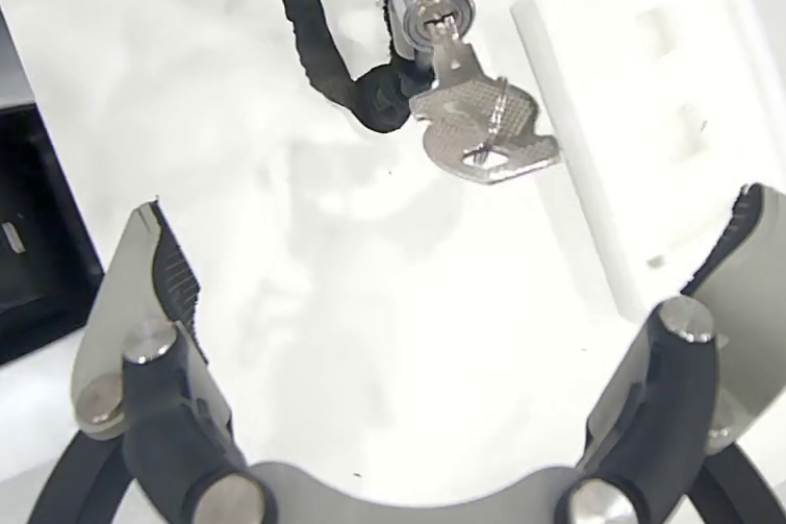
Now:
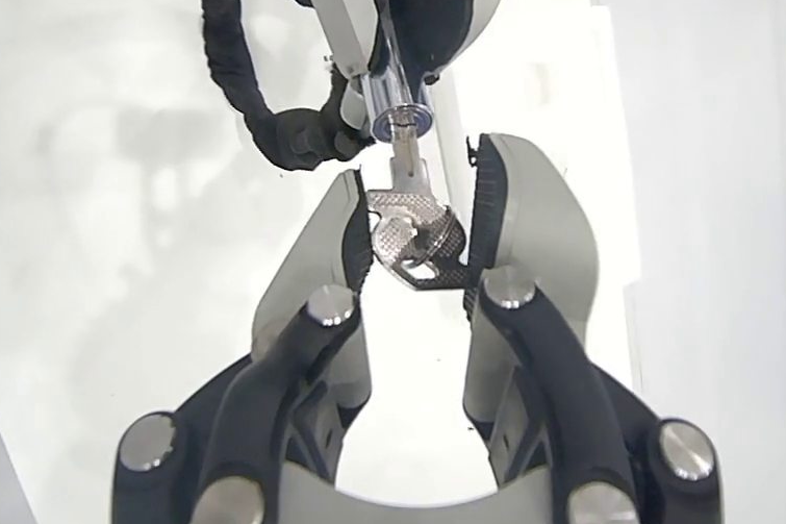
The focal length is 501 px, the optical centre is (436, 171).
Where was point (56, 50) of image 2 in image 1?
[177, 89]
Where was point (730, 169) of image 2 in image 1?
out of view
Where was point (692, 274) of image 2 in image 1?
out of view
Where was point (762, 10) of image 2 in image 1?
out of view
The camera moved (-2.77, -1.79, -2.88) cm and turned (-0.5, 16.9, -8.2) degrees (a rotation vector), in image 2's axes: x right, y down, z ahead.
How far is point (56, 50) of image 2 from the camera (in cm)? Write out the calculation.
Match in image 1: (177, 89)
Lens distortion: too large to triangulate
Estimated depth ≈ 33.5 cm
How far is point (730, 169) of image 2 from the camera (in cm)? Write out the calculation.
Match in image 1: out of view, so can't triangulate
Estimated depth ≈ 167.2 cm
